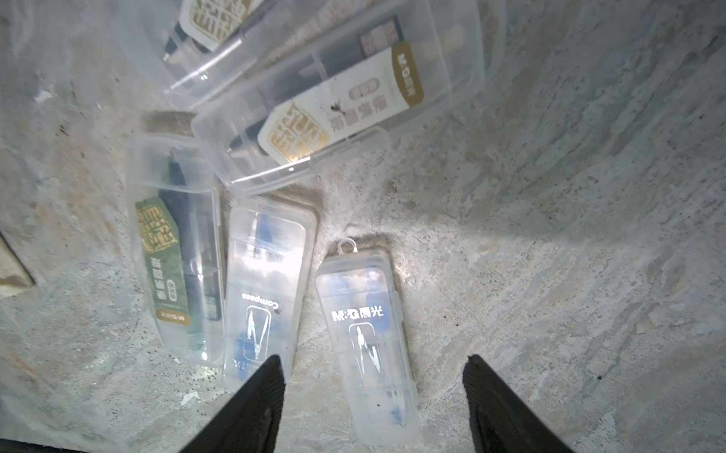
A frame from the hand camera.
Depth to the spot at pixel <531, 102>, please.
About 0.12 m.

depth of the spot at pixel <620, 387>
About 0.16 m.

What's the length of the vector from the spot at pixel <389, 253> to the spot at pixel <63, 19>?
About 0.19 m.

